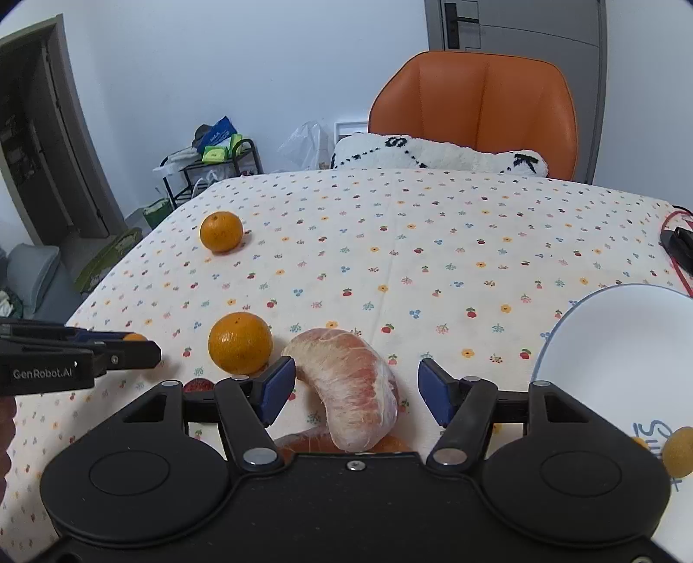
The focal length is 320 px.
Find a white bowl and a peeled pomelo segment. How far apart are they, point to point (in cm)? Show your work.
White bowl: at (615, 347), depth ~ 14.2 cm
Peeled pomelo segment: at (353, 386), depth ~ 14.2 cm
Offset in the image plane ~ 15.4 cm
Depth offset = 14.2 - 14.2 = 0.0 cm
Straight-line distance = sqrt(offset in the image plane**2 + depth offset**2) = sqrt(15.4**2 + 0.0**2) = 15.4 cm
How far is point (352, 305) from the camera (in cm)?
22.3
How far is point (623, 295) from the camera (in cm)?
14.5
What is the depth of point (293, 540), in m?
0.036
